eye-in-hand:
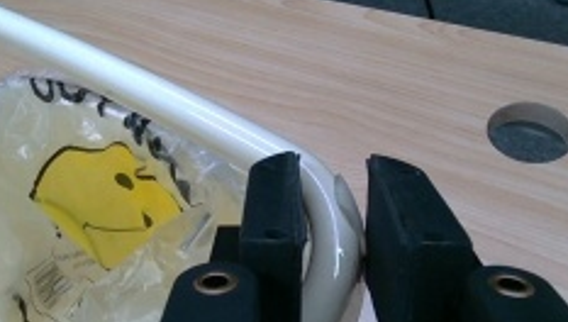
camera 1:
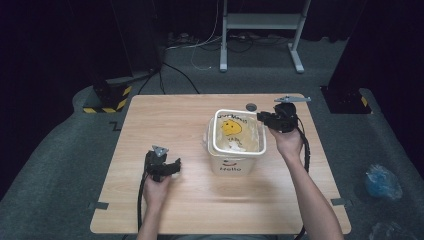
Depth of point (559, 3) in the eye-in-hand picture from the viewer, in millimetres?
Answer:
around 1350 mm
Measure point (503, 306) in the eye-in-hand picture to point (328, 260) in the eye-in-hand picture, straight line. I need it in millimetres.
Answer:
around 34 mm
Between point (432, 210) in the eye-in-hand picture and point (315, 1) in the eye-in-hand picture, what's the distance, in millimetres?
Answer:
around 393 mm
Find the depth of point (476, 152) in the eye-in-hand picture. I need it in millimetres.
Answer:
around 318 mm
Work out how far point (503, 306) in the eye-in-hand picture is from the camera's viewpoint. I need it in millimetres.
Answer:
around 65 mm
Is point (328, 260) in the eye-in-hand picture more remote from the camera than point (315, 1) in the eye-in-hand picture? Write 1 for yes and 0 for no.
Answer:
0
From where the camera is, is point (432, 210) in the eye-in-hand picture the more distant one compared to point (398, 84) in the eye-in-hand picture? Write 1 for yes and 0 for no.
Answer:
0
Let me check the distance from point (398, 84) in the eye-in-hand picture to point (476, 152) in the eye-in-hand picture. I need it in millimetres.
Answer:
around 77 mm
